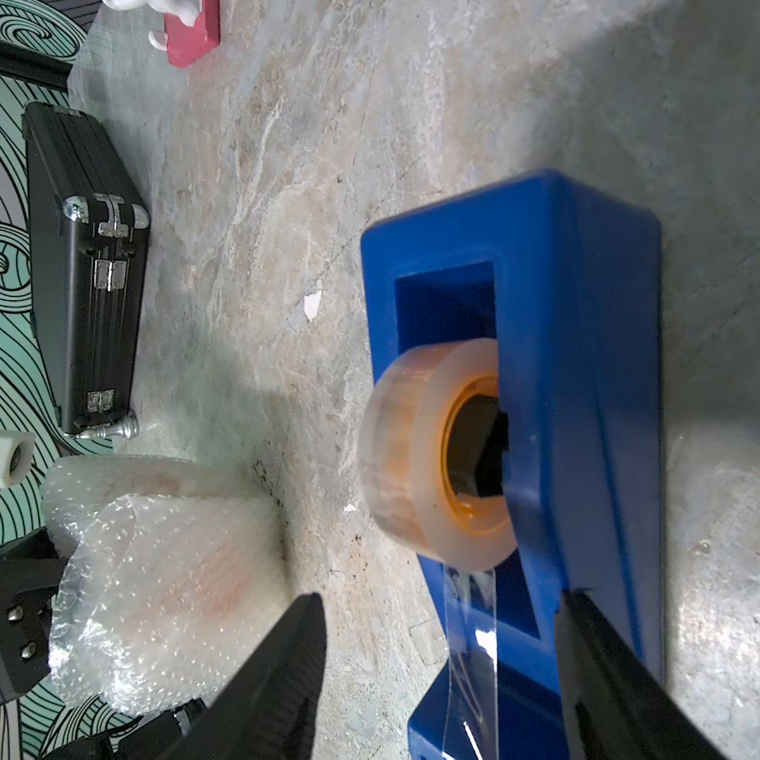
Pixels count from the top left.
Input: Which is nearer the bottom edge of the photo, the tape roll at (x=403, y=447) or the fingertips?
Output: The fingertips are closer to the bottom edge than the tape roll at (x=403, y=447).
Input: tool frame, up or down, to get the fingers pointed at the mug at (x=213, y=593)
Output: For pointing at the mug at (x=213, y=593), the required vertical shift in gripper coordinates is down.
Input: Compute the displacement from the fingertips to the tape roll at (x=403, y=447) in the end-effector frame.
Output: 0.6 centimetres to the left, 3.7 centimetres up and 0.9 centimetres forward, gripper frame.
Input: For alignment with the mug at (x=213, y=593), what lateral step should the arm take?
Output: That's 12.3 centimetres to the left.
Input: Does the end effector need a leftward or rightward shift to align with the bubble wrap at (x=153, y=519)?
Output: Easy: left.
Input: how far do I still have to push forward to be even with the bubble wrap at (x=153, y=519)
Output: About 9.5 centimetres along the axis.
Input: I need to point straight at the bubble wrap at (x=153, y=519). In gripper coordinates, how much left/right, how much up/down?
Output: Aligning the claw with the bubble wrap at (x=153, y=519) in the gripper's own frame takes 13.7 centimetres to the left and 6.5 centimetres down.
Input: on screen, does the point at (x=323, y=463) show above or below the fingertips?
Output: In the picture, the point at (x=323, y=463) is above the fingertips.
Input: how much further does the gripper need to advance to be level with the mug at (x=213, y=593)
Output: Close to 10.2 centimetres.
